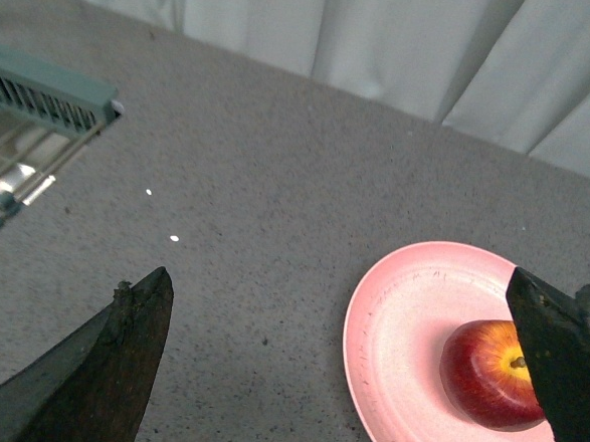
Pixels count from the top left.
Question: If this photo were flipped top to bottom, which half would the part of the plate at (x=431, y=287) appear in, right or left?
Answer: right

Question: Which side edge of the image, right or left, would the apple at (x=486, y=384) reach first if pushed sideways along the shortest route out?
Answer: right

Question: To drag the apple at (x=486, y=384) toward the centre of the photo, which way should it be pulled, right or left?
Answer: left

